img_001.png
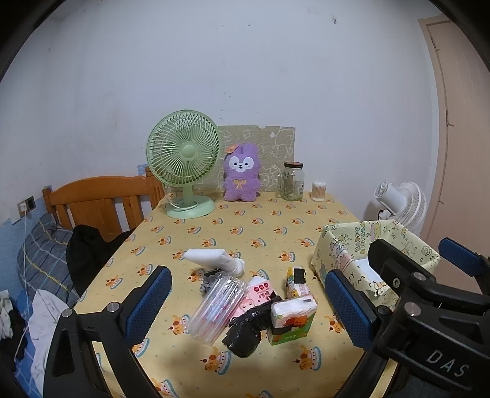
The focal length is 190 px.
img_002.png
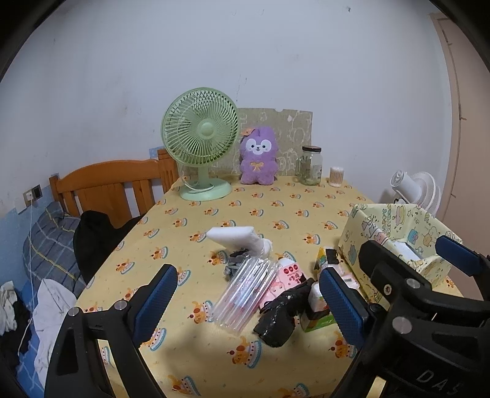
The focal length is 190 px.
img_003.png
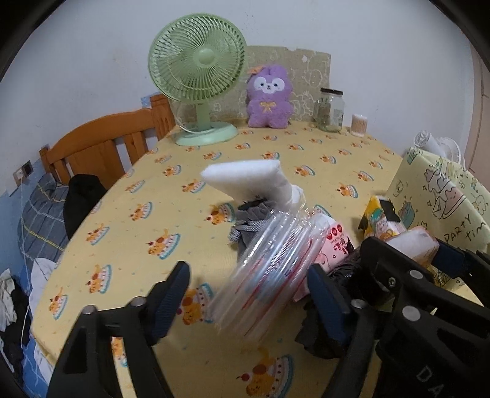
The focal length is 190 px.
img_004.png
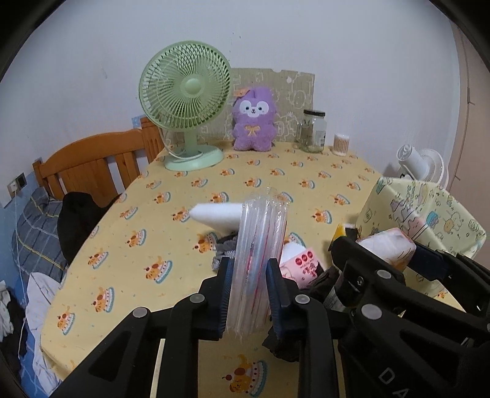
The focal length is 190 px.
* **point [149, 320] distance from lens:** 59 mm.
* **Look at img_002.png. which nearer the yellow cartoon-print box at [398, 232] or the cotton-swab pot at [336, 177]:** The yellow cartoon-print box.
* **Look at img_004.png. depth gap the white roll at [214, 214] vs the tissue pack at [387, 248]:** 95 mm.
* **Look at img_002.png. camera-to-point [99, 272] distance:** 269 mm.
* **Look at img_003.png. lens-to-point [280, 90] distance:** 467 mm.
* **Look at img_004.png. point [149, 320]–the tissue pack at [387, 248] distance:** 135 mm.
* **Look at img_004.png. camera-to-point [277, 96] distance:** 569 mm.
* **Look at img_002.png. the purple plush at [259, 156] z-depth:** 642 mm.
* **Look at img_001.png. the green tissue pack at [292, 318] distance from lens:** 188 mm.
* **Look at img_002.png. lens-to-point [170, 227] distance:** 421 mm.
